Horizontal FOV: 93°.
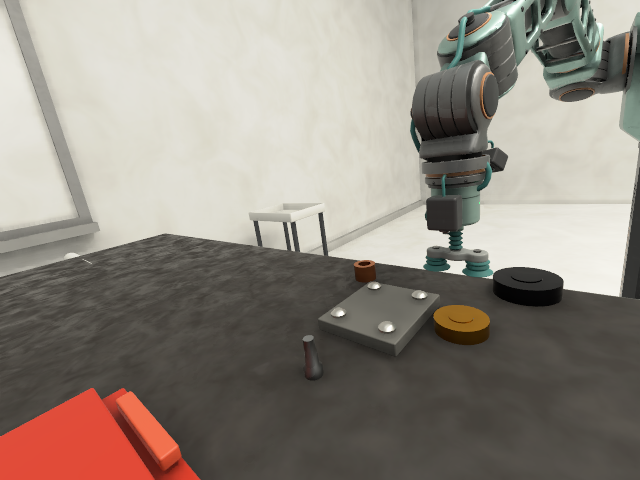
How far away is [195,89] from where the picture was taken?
83.35 inches

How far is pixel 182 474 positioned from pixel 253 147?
8.293ft

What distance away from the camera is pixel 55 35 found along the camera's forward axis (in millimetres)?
1555

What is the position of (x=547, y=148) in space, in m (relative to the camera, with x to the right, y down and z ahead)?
(2.906, -1.169, 3.861)

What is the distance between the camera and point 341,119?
3365 mm

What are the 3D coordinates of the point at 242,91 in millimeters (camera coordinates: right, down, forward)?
(-615, -1179, 2399)

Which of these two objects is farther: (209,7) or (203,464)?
(209,7)

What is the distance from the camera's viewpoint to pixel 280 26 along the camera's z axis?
263.5cm

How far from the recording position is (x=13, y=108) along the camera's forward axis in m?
1.420

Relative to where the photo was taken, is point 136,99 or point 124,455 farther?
point 136,99

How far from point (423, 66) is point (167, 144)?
4094 mm

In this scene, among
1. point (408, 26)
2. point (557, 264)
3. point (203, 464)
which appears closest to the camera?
point (203, 464)

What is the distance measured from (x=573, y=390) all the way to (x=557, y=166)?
15.287 ft

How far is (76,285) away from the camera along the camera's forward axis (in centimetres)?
78.6

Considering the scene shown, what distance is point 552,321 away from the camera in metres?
0.376

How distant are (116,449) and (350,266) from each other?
492 mm

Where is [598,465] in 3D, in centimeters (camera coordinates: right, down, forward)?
(19.6, 15.9, 21.3)

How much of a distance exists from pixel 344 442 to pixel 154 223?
206.6 centimetres

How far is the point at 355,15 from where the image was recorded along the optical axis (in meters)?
3.418

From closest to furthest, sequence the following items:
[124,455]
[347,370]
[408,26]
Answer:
[124,455], [347,370], [408,26]

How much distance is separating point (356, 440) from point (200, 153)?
2262mm

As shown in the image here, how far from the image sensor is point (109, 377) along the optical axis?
38.7 cm

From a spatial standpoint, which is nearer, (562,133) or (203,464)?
(203,464)
